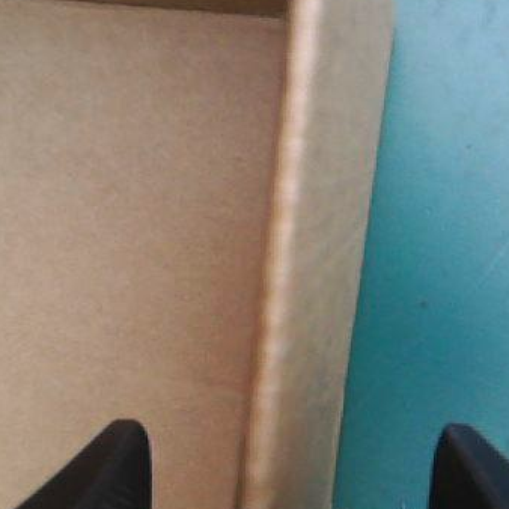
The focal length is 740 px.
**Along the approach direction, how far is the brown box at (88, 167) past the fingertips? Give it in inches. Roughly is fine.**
Approx. 3 in.

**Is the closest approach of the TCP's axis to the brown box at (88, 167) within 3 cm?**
No

